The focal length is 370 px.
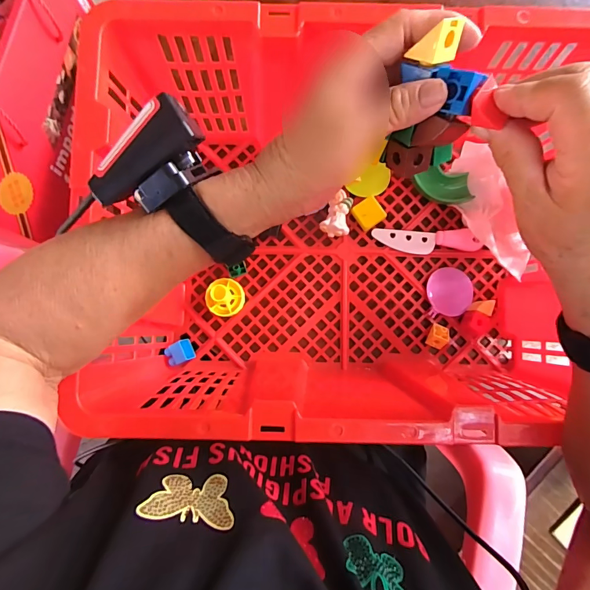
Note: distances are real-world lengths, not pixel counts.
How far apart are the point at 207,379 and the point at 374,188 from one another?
0.293 meters

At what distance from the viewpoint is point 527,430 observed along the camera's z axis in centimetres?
34.2

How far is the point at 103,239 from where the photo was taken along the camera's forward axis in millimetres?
225

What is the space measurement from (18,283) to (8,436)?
0.280 ft

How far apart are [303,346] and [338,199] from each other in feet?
0.580

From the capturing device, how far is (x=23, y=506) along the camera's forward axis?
179mm

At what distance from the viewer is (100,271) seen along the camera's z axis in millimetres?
223

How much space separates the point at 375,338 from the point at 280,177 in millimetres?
273

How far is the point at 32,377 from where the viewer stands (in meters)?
0.224

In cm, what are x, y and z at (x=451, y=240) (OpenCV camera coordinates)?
(18.4, -6.4, 43.9)

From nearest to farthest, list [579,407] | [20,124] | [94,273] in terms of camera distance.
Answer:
1. [94,273]
2. [579,407]
3. [20,124]

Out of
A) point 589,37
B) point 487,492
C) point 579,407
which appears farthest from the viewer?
point 487,492

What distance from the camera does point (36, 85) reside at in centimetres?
46.0

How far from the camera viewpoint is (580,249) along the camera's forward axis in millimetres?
198

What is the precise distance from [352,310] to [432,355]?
4.23 inches

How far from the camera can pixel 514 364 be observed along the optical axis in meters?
0.434

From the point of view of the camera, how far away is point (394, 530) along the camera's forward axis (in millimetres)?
270

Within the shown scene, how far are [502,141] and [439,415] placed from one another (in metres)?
0.199

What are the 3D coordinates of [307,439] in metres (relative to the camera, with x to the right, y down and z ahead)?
(0.009, 0.108, 0.278)

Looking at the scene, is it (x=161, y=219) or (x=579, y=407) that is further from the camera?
(x=579, y=407)

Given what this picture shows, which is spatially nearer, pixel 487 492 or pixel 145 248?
pixel 145 248

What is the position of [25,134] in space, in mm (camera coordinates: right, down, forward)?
(-332, -198, 459)

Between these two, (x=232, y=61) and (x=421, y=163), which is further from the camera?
(x=232, y=61)
